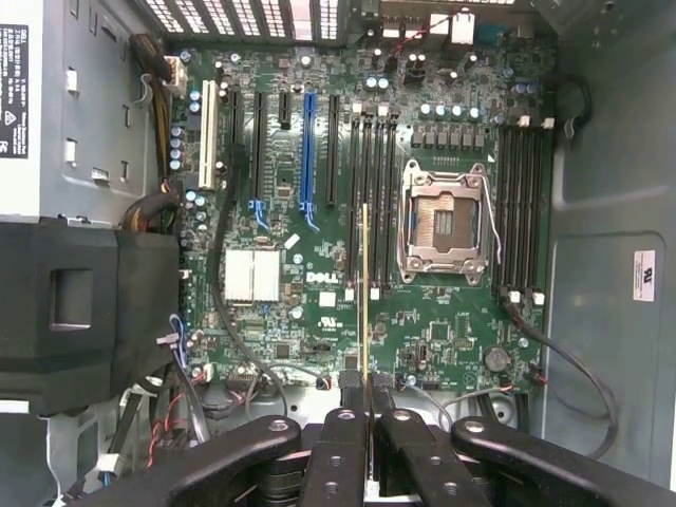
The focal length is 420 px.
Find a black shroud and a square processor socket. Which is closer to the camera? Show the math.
Black shroud: at (73, 306), depth ≈ 21.9 cm
Square processor socket: at (444, 227), depth ≈ 34.9 cm
Depths: 21.9 < 34.9
Closer: black shroud
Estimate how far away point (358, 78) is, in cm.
34.7
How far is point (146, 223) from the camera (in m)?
0.282
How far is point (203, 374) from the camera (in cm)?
34.1
